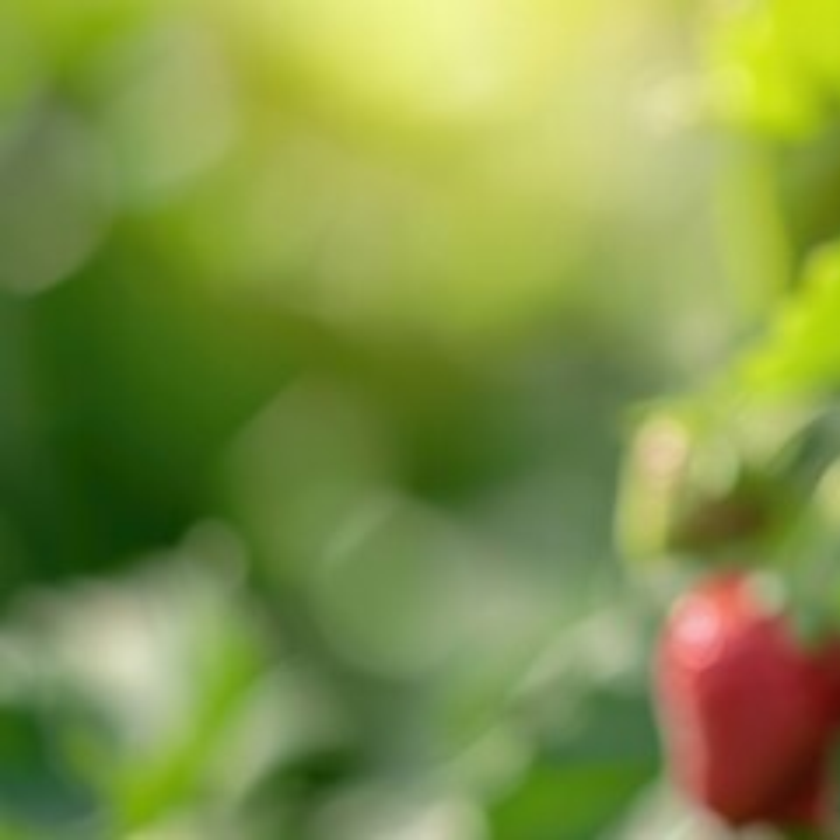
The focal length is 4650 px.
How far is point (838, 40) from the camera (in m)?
0.661
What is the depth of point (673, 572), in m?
0.727
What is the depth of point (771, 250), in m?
0.702
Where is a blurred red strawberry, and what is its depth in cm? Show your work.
Position in the image: (754, 708)
Endpoints: (708, 579), (796, 824)
Size in the image = √((796 - 708)² + (824 - 579)²) = 260 px
Actual size ≈ 3.9 cm
Distance from the camera = focal length × actual size / size in the image = 4650 × 3.9 / 260 = 69.8 cm
